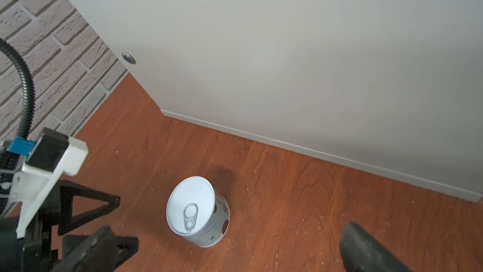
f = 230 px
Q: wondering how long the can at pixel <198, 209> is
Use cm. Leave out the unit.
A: 9.5
